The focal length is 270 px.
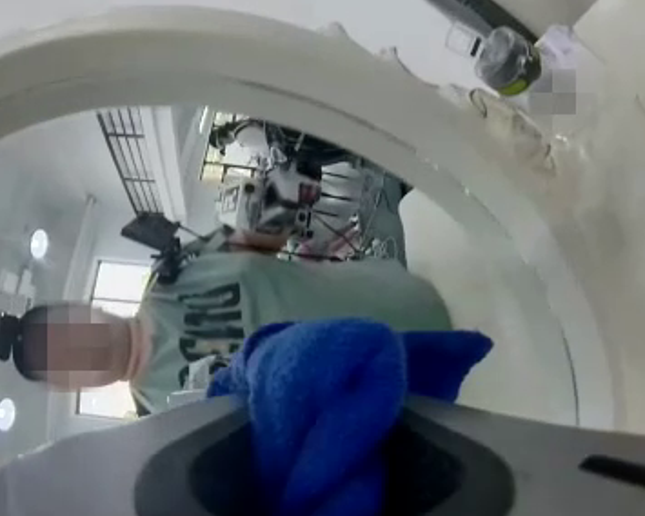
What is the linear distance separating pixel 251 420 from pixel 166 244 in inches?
23.24

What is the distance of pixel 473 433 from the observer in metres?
0.064

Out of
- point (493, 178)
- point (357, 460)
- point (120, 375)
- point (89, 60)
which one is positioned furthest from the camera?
point (120, 375)

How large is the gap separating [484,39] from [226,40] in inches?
9.44

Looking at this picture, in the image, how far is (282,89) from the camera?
0.180 metres

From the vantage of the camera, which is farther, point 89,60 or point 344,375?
point 89,60

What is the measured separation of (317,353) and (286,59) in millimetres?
187

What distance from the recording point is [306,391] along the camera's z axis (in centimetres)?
7.6

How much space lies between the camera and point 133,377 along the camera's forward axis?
19.82 inches

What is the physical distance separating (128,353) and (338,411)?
2.046 ft

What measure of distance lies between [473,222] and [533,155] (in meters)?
0.115

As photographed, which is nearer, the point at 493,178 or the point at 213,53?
the point at 213,53

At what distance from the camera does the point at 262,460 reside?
0.073 m

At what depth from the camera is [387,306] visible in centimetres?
56.4

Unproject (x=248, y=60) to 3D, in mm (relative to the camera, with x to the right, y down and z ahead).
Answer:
(-50, -135, 159)

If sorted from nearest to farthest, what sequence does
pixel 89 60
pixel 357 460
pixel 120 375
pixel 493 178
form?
pixel 357 460
pixel 89 60
pixel 493 178
pixel 120 375

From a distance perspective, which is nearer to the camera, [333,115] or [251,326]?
[333,115]

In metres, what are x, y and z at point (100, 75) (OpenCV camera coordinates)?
(-0.150, -0.124, 0.133)

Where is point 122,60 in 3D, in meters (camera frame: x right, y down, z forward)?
(-0.132, -0.131, 0.133)

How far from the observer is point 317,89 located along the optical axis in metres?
0.181

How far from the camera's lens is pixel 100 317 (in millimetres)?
492

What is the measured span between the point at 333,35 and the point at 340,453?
263 millimetres

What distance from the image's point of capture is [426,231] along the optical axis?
0.676 metres
